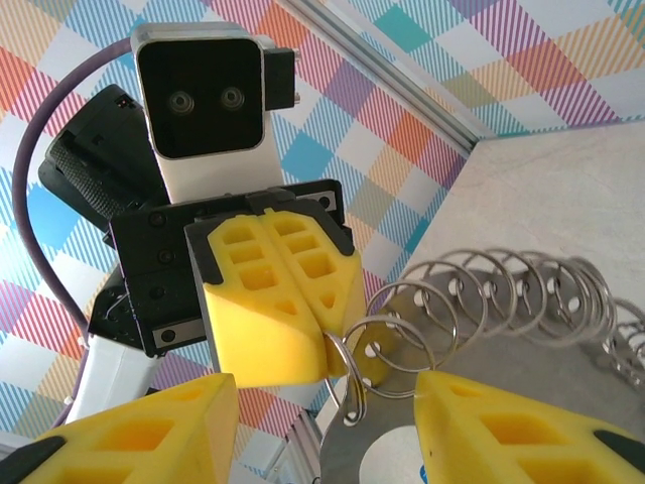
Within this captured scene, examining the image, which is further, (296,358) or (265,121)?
(265,121)

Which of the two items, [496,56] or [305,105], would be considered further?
[305,105]

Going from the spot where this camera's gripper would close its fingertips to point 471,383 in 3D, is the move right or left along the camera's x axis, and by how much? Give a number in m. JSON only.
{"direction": "right", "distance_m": 0.030}

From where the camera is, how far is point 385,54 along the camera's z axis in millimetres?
800

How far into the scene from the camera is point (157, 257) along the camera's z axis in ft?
0.51

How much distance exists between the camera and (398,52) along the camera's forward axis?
76.8 cm

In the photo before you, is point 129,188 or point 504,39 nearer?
point 129,188

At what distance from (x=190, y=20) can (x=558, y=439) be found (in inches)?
32.90

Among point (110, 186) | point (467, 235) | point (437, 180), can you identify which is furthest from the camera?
point (437, 180)

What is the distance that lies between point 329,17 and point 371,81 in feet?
0.49

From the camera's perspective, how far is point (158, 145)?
0.14m

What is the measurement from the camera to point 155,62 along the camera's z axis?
126 mm

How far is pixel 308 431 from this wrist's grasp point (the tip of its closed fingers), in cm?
84.0

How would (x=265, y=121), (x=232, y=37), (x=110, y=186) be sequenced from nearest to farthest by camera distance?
1. (x=232, y=37)
2. (x=265, y=121)
3. (x=110, y=186)

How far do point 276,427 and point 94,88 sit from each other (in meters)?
0.78

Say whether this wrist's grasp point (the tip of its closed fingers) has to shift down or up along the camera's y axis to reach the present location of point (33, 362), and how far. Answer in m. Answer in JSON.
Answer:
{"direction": "down", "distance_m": 0.187}

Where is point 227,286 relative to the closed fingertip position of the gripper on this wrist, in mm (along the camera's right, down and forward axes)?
(-27, -23, 20)

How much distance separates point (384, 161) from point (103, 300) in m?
0.72

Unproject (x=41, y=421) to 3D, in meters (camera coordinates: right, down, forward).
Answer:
(-0.528, 0.342, 0.751)

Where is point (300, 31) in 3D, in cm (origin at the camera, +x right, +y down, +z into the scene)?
(-3.4, -41.9, 78.0)

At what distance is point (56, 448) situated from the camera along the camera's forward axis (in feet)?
0.20

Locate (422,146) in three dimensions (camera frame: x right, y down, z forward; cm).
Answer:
(24.0, -22.1, 90.2)

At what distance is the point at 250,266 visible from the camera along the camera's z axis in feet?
0.40

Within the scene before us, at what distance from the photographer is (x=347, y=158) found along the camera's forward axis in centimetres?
85.0

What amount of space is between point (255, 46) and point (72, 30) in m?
0.73

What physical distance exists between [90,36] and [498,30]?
0.67 m

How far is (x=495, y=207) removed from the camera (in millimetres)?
713
